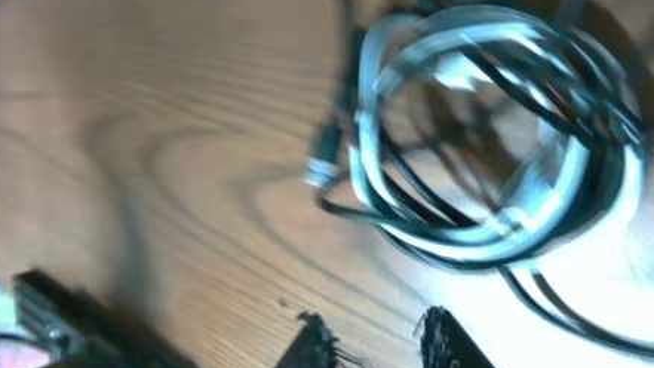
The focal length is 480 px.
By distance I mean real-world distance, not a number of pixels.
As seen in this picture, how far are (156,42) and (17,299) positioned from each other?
381 mm

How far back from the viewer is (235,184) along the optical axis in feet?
1.064

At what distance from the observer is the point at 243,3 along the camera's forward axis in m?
0.290

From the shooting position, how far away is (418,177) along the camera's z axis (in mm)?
234

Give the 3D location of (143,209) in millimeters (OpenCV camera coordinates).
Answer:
(-148, 21, 403)

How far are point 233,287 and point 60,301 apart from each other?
26.3 centimetres

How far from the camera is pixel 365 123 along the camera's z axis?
0.194m

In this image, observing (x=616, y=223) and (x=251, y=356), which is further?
(x=251, y=356)

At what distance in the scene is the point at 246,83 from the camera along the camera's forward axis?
30.0 cm

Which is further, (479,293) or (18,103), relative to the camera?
(18,103)

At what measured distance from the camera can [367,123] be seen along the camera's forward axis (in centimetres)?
19.4

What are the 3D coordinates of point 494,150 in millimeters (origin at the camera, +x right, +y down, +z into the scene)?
(75, -15, 208)

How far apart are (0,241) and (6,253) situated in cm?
1.8

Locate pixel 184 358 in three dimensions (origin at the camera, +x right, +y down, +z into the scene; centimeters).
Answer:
(-11.5, 14.2, 40.2)

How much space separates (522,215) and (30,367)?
0.477 metres

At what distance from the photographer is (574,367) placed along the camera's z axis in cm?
20.2

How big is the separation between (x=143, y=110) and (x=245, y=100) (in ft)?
0.380

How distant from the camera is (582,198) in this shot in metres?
0.167

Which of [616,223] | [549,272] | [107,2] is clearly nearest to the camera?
[616,223]

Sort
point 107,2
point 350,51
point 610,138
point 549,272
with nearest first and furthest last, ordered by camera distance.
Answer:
1. point 610,138
2. point 549,272
3. point 350,51
4. point 107,2

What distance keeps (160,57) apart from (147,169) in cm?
9.0

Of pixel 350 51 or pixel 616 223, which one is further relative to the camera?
pixel 350 51

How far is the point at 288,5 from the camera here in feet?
0.880
